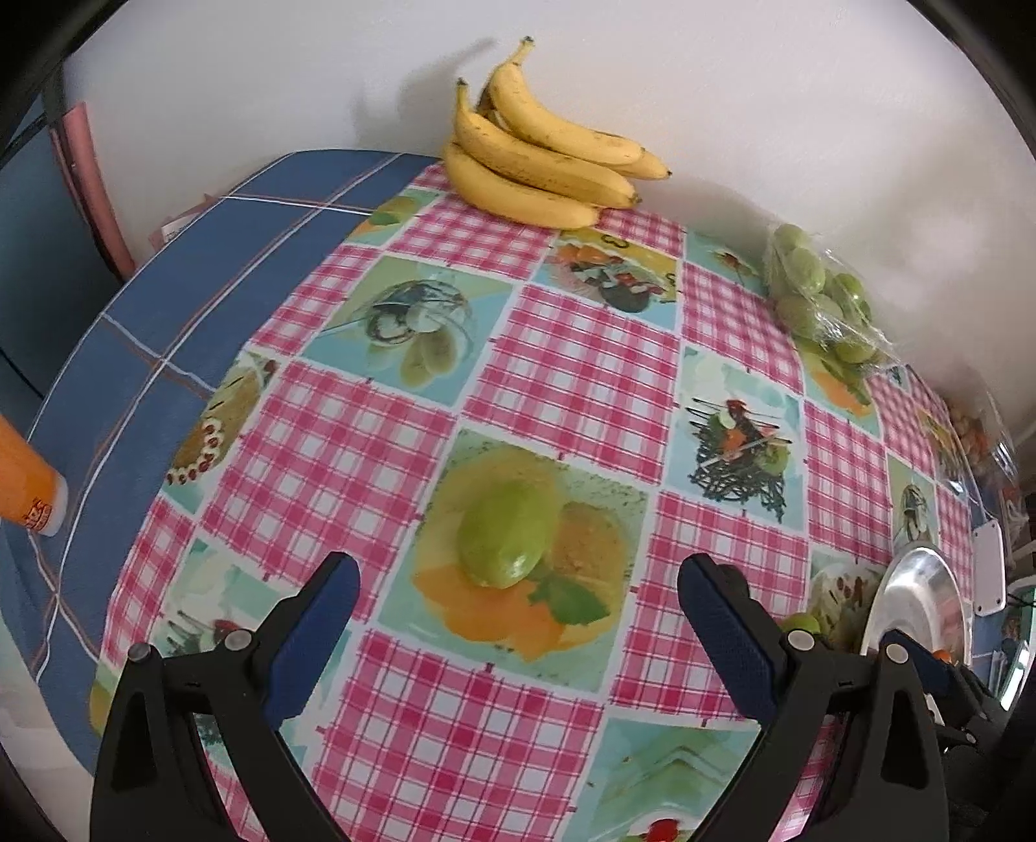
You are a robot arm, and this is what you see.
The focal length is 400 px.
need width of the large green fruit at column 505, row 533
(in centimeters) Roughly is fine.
Best guess: 5 cm.
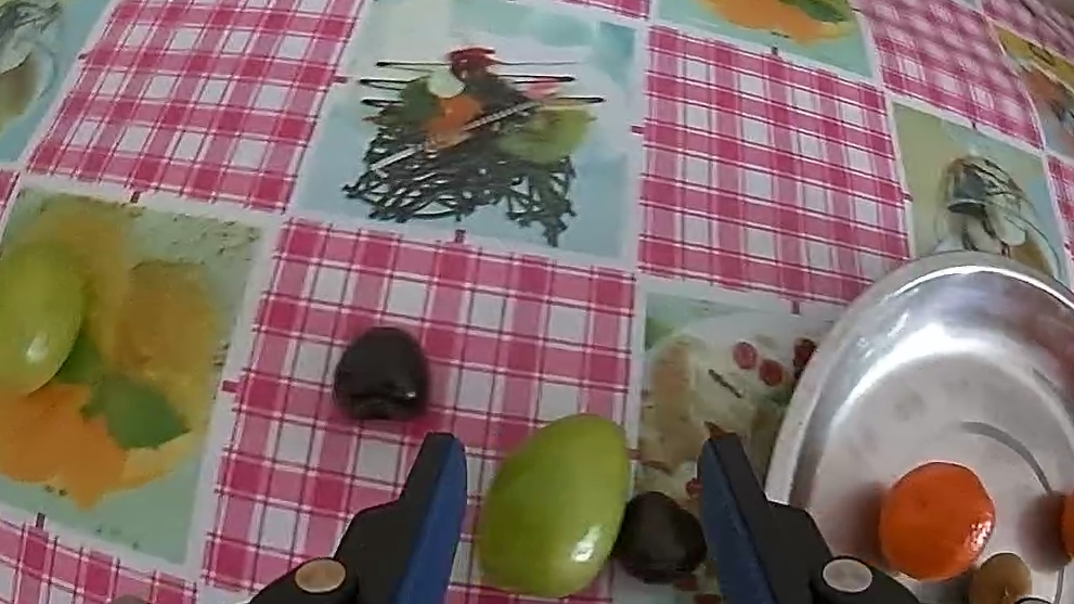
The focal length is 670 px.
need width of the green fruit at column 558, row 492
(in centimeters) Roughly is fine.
Best guess: 3 cm.
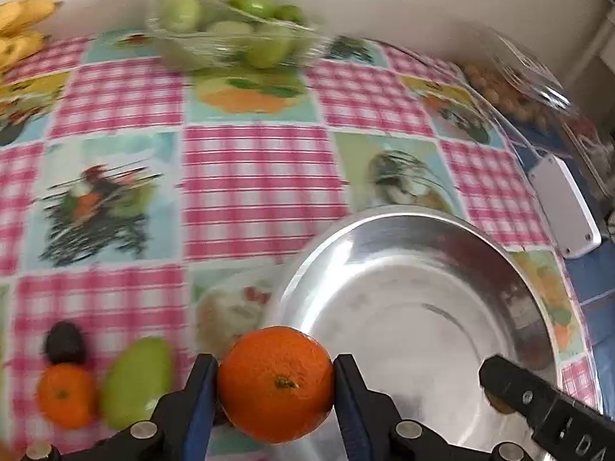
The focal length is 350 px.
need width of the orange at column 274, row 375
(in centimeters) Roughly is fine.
Best guess: 4 cm.
